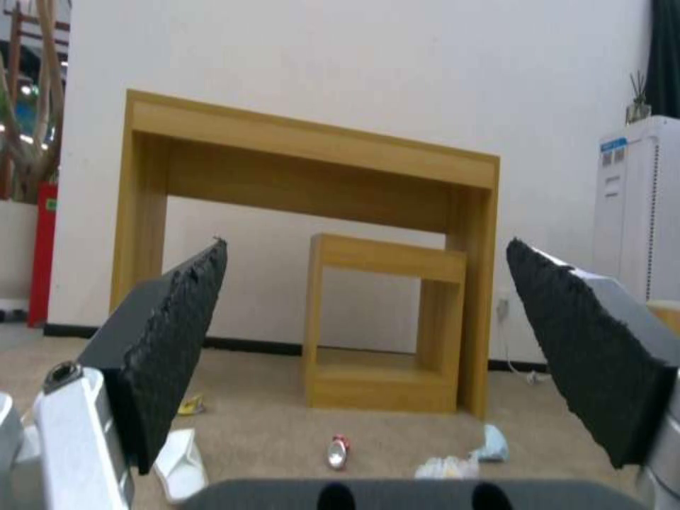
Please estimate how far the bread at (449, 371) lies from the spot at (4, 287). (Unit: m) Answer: I don't see the bread anywhere in the frame.
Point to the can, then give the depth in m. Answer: (339, 450), 0.88 m
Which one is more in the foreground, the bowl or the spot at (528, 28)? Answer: This photo doesn't show any bowl.
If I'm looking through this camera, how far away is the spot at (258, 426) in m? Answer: Somewhere near 1.05 m.
